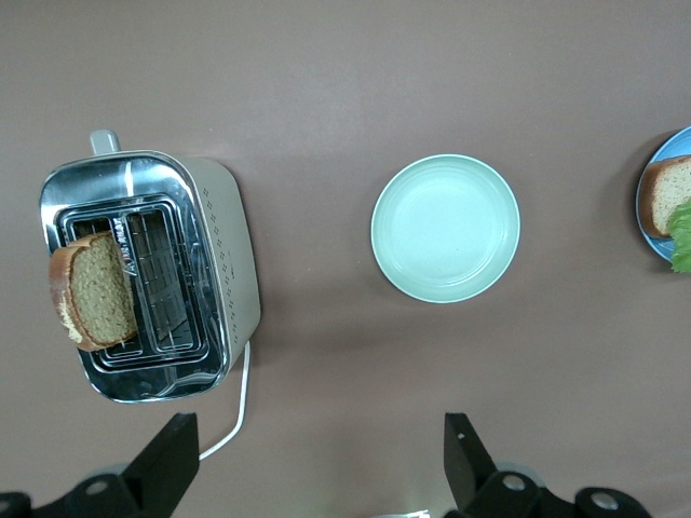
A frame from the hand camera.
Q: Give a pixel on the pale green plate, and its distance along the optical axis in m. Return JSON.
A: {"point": [445, 229], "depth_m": 0.57}
